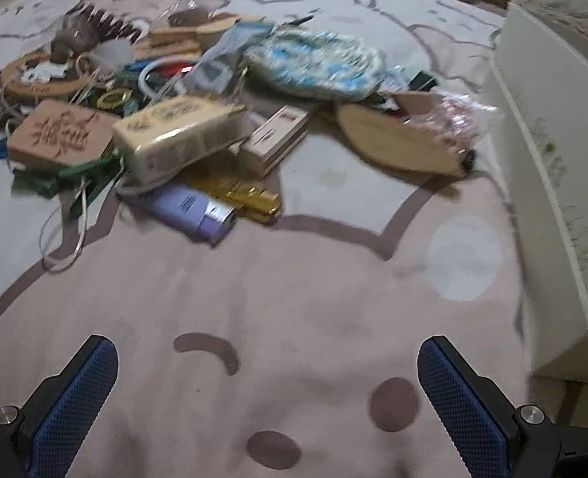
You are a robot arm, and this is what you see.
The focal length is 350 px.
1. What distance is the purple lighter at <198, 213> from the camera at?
About 0.186 m.
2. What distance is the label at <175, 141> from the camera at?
About 0.181 m.
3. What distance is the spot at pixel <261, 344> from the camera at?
About 0.153 m.
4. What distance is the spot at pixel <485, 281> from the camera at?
About 0.176 m.
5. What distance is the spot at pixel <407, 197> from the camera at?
About 0.215 m.
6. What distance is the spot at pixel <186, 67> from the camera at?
About 0.300 m.
